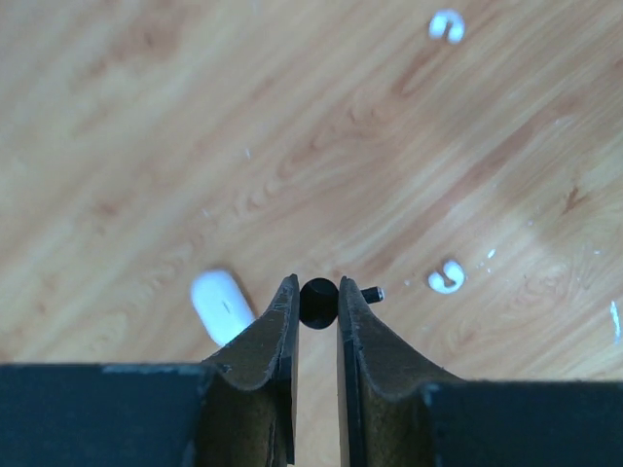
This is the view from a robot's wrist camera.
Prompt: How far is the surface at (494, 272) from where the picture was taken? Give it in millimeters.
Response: ~332 millimeters

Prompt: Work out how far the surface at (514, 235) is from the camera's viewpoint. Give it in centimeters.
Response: ~32.9 centimeters

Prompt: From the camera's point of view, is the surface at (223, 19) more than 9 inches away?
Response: yep

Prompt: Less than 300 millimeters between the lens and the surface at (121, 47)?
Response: nope

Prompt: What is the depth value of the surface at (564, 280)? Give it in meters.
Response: ~0.322 meters

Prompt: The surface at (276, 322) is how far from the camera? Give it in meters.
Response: ~0.102 meters

